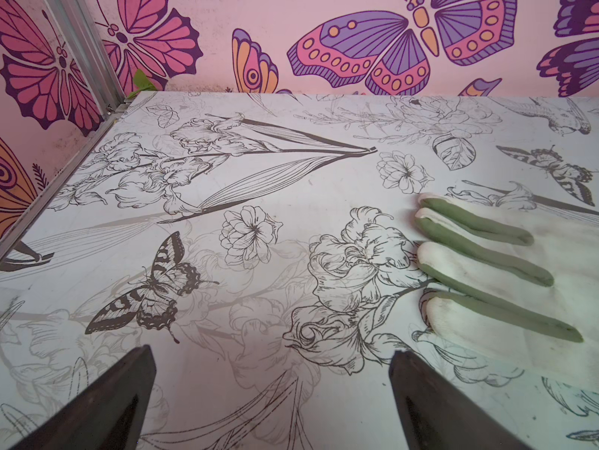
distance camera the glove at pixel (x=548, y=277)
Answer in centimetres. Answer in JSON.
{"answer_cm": 17.7}

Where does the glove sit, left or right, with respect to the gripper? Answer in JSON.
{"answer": "right"}

